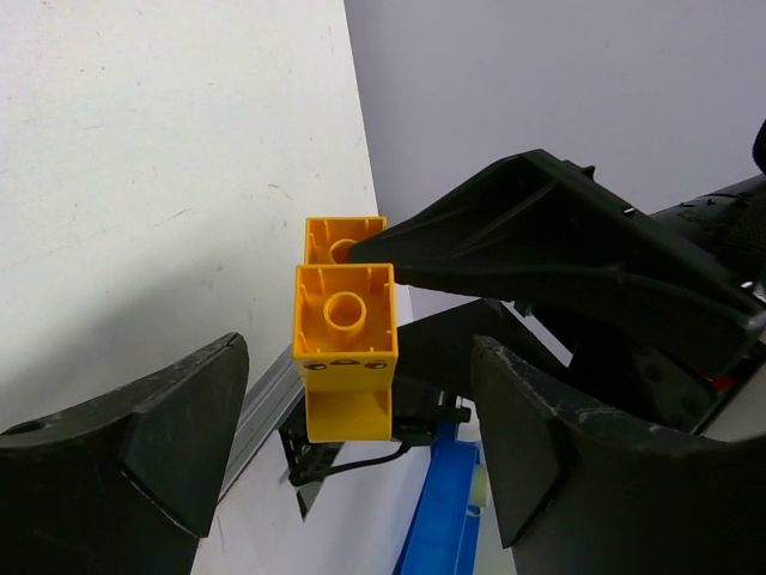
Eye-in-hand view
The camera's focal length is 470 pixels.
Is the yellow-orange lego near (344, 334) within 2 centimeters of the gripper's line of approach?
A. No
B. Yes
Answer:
B.
